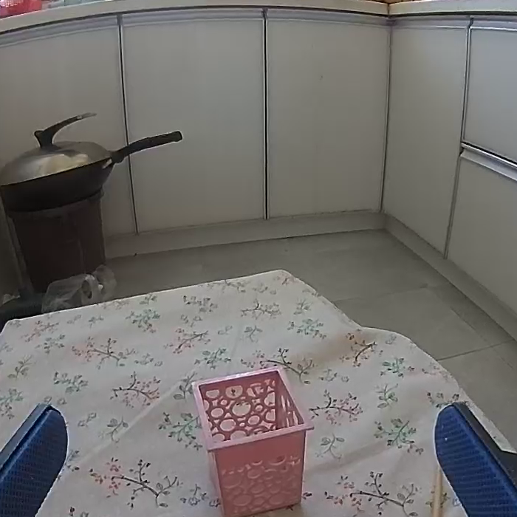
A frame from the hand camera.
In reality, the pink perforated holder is 7 cm wide.
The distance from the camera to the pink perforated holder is 32 cm.
